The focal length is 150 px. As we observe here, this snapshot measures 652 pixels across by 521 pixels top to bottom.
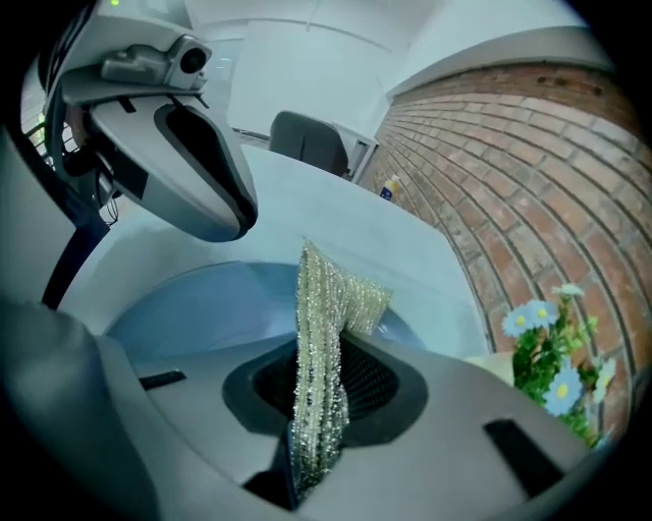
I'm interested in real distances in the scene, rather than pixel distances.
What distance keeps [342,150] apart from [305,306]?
727mm

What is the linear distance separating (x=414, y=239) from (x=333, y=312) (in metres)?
0.27

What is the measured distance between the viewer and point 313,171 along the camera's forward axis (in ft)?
0.98

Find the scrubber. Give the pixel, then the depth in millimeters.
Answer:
(320, 346), 74 millimeters

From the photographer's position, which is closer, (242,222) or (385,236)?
(242,222)

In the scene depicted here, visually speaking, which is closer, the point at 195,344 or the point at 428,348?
the point at 195,344

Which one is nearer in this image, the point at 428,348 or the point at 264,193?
the point at 428,348

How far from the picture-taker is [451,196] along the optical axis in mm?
402

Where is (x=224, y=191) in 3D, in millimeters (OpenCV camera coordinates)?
(-54, -35, 69)

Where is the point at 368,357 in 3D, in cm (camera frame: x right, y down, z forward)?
(2.1, 5.1, 7.0)

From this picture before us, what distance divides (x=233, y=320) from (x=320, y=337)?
0.07m

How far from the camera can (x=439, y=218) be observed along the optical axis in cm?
43.7

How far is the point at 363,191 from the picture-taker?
0.32m

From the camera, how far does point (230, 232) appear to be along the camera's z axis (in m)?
0.07

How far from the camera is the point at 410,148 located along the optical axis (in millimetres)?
759

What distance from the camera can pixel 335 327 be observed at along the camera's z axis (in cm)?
8.5

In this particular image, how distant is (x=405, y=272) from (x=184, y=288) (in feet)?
0.80

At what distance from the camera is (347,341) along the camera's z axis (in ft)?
0.28
